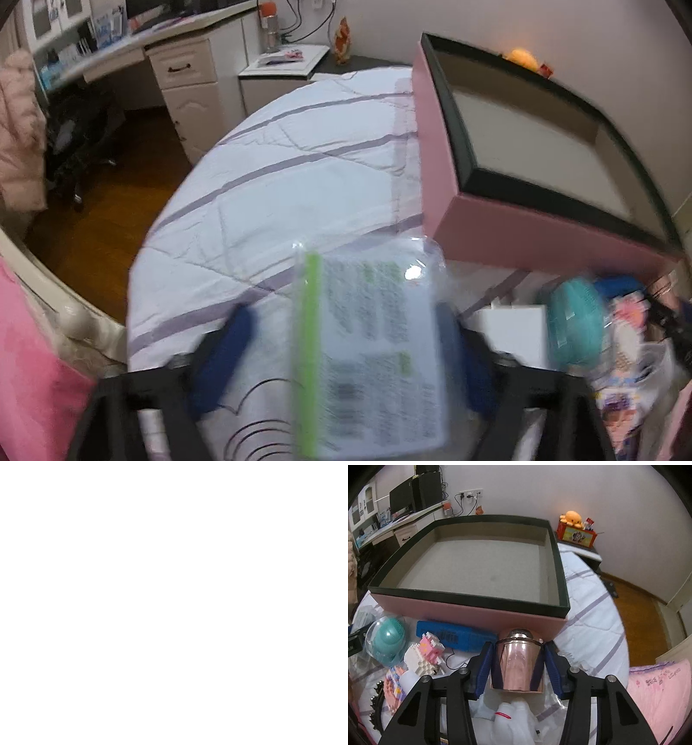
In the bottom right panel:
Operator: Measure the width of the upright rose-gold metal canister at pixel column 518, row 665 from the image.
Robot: 0.040 m
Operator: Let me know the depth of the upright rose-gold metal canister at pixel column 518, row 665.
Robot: 0.091 m
